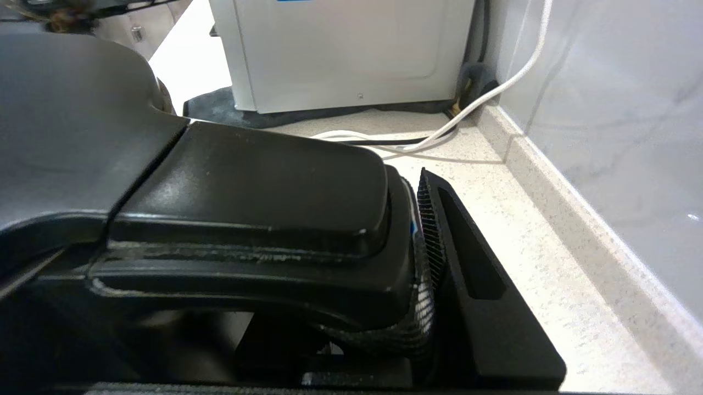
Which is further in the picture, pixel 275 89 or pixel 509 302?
pixel 275 89

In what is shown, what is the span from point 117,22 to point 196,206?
5.449 ft

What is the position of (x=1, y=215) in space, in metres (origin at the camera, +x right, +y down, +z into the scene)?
(-0.049, 0.002, 0.049)

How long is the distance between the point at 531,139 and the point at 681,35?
187 millimetres

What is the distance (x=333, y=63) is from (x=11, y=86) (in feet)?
1.510

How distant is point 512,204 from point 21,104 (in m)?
0.438

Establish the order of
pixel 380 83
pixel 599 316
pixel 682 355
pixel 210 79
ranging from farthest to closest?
pixel 210 79 > pixel 380 83 > pixel 599 316 > pixel 682 355

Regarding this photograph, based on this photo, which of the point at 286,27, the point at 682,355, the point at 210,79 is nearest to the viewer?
the point at 682,355

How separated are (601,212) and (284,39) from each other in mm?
416

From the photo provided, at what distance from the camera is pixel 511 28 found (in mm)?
459

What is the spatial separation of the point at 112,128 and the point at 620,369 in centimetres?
37.0

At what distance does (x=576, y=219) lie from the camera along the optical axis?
0.356 metres

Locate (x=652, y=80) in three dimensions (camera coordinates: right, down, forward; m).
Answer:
(0.237, -0.096, 0.283)

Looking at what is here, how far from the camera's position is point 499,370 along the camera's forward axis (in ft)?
0.192

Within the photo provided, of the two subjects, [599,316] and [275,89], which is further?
[275,89]

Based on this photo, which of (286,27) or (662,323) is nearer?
(662,323)

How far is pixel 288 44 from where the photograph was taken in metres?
0.468

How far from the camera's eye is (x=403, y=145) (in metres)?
0.506

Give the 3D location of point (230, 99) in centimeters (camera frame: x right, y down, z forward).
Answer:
(-19.4, -15.7, 55.0)

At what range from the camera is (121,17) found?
52.41 inches

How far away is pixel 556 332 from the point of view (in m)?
0.308

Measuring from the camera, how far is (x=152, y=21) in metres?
1.376

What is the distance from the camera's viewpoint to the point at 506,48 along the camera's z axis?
1.544 ft
